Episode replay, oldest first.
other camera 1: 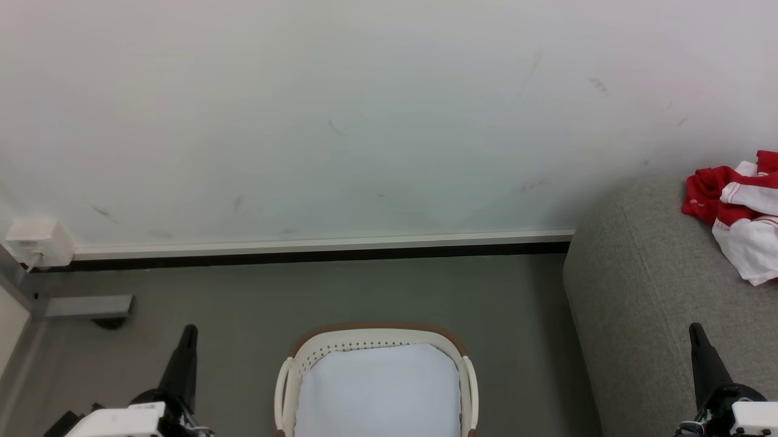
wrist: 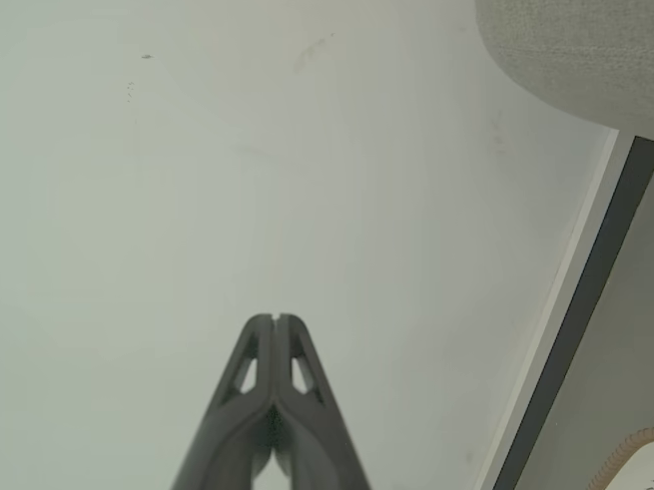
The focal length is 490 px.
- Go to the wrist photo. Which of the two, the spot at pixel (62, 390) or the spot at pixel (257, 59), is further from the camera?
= spot at pixel (62, 390)
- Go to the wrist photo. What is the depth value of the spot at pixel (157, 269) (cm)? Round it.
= 57
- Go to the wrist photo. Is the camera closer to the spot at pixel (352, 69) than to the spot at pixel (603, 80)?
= No
